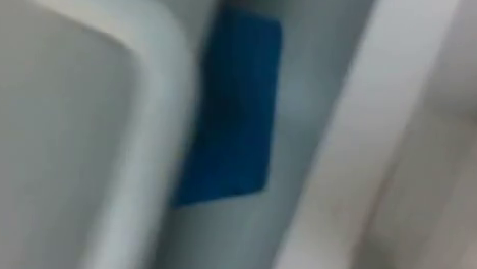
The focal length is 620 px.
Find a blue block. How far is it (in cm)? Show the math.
Position in the image: (234, 106)
Edge pixels: (218, 199), (258, 14)
Size in the image = sqrt((258 - 218)^2 + (199 - 14)^2) = 189 px
True size ≈ 5.5 cm
Depth = focal length * true size / size in the image = 620 * 5.5 / 189 = 18.0 cm
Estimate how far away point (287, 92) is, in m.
0.178
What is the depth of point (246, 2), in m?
0.184
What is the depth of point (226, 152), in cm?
18.4
